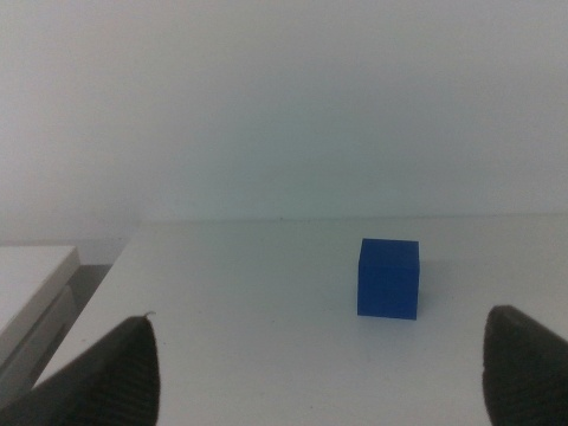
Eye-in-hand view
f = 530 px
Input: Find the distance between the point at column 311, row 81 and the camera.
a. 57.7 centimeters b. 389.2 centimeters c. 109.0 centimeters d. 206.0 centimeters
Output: a
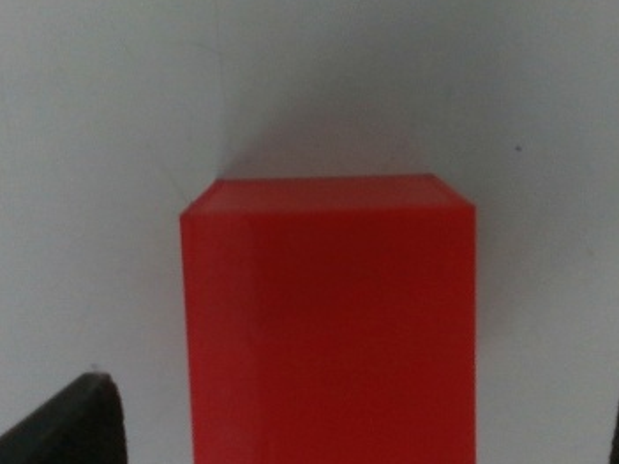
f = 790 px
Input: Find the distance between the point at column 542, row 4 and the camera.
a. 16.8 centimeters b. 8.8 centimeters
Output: a
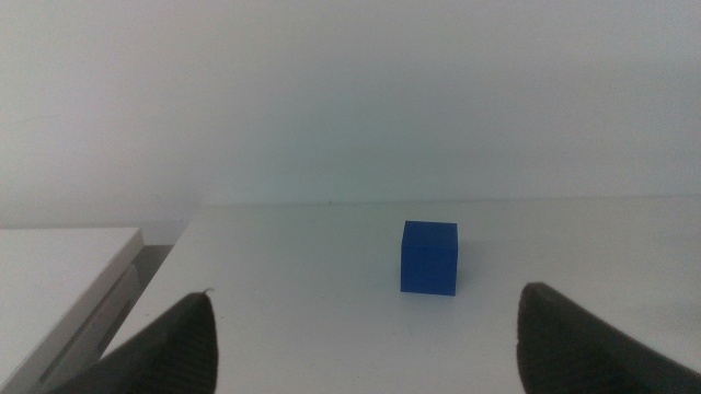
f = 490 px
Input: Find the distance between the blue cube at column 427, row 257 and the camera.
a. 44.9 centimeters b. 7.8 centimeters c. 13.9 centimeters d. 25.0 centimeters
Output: a
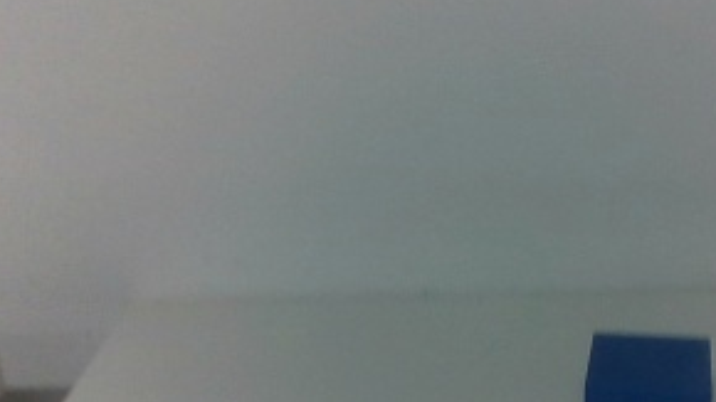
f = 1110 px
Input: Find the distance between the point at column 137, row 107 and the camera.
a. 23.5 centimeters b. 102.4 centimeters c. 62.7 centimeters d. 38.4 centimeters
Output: c
